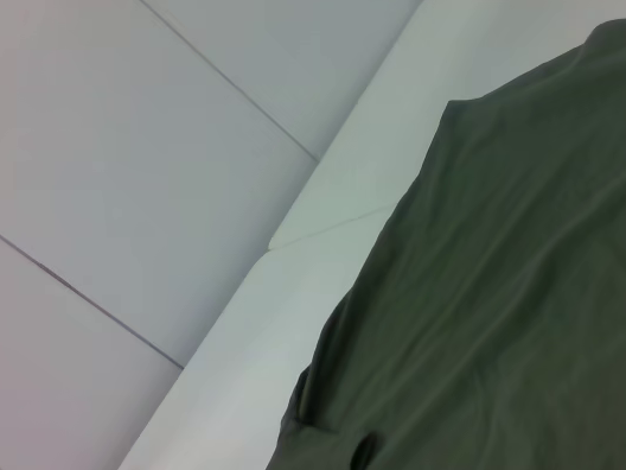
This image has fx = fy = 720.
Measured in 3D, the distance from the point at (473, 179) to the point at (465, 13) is 484 mm.
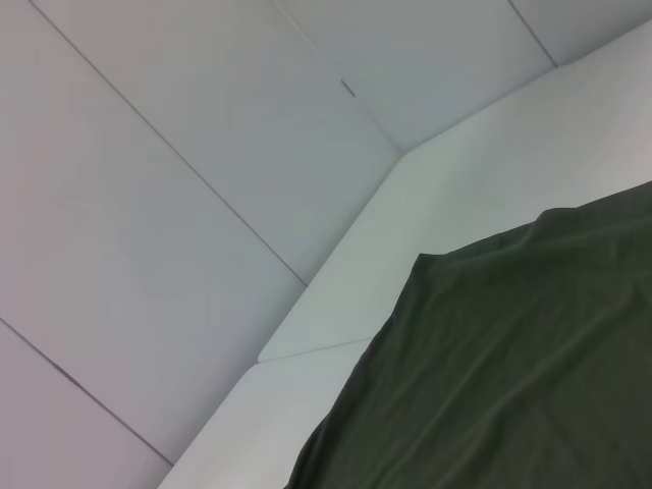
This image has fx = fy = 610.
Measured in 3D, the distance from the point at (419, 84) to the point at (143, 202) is 561 mm.
